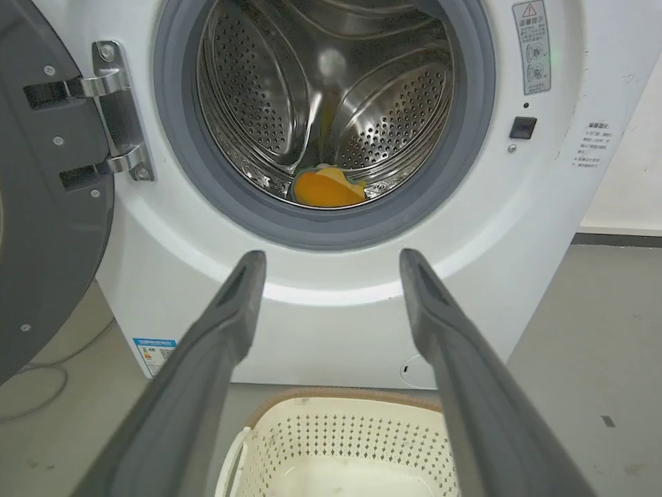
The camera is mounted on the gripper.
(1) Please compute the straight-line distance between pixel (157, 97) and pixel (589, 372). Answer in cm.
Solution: 86.8 cm or so.
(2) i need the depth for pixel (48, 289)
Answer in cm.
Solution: Somewhere near 33.8 cm.
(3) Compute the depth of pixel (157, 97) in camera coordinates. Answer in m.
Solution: About 0.335 m from the camera.
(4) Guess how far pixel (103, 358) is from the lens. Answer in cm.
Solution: Depth: 67.1 cm.
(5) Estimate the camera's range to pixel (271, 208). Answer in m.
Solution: Pixel (271, 208) sits about 0.462 m away.
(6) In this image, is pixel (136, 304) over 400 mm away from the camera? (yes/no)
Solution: yes
